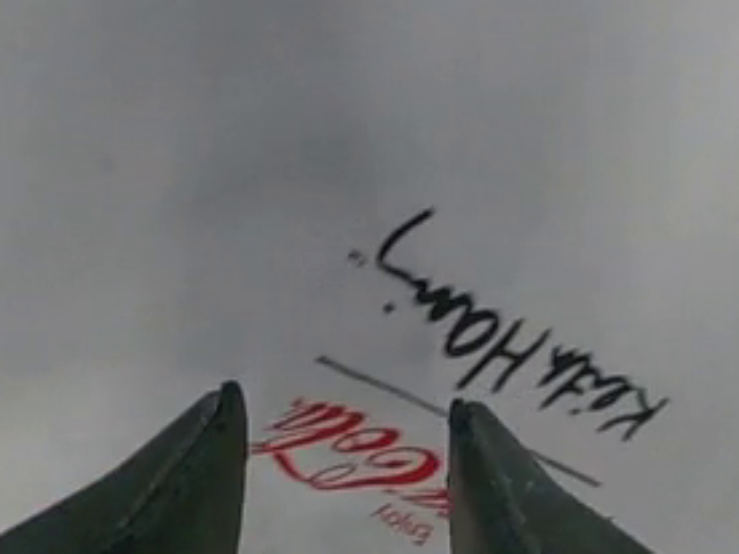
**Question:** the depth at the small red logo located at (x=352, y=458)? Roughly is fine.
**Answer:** About 18 cm.

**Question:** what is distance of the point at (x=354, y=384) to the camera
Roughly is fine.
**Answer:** About 18 cm.

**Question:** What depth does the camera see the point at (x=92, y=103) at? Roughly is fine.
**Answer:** About 15 cm.

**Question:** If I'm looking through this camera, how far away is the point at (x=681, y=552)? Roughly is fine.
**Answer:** About 21 cm.

